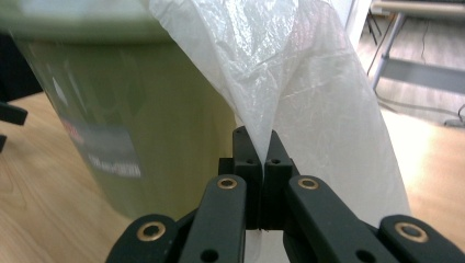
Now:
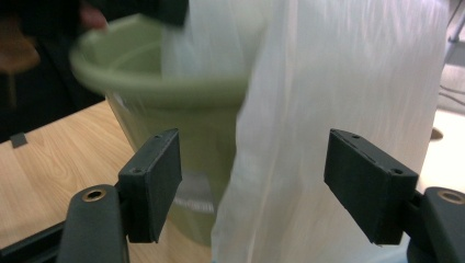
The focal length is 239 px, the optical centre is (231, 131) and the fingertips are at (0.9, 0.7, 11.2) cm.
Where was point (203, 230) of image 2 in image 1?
[135, 204]
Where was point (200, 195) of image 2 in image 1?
[125, 156]
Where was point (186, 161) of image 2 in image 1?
[103, 113]
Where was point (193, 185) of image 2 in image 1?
[116, 144]
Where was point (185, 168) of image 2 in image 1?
[102, 121]
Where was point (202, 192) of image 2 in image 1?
[127, 152]
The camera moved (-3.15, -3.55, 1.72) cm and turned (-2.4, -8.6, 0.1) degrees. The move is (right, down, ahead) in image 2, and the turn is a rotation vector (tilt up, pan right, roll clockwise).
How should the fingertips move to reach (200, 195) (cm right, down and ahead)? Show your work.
Match in image 1: (125, 156)
Lens distortion: small
Corrected for the turn = (125, 156) rotated by (2.4, 8.6, -0.1) degrees = (166, 145)
Parallax in y = 145 - 195 = -50 px
Pixels from centre = 145 - 131 = 14 px
Depth = (focal length × move down - pixels from centre × move ahead) / parallax = (239 × (-3.55) - 14 × 1.72) / (-50) = (-848.45 - 24.08) / (-50) = -872.53 / (-50) = 17.5 cm
Right of the camera = (x - centre x) × depth / focal length = (200 - 231) × 17.5 / 239 = -2.3 cm
Down from the camera = (y - centre y) × depth / focal length = (195 - 131) × 17.5 / 239 = 4.7 cm
From the fingertips = (right, down, depth) - fingertips = (-2.3, 4.7, 17.5) - (0.9, 0.7, 11.2) = (-3.2, 4.0, 6.3) cm
Between the fingers? no
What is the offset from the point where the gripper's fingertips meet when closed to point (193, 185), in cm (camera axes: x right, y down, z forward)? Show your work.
Match in image 1: (116, 144)
Lens distortion: small
Corrected for the turn = (116, 144) rotated by (2.4, 8.6, -0.1) degrees = (158, 134)
Parallax in y = 134 - 185 = -51 px
Pixels from centre = 134 - 131 = 3 px
Depth = (focal length × move down - pixels from centre × move ahead) / parallax = (239 × (-3.55) - 3 × 1.72) / (-51) = (-848.45 - 5.16) / (-51) = -853.61 / (-51) = 16.7 cm
Right of the camera = (x - centre x) × depth / focal length = (193 - 231) × 16.7 / 239 = -2.7 cm
Down from the camera = (y - centre y) × depth / focal length = (185 - 131) × 16.7 / 239 = 3.8 cm
From the fingertips = (right, down, depth) - fingertips = (-2.7, 3.8, 16.7) - (0.9, 0.7, 11.2) = (-3.6, 3.1, 5.5) cm
Between the fingers? no
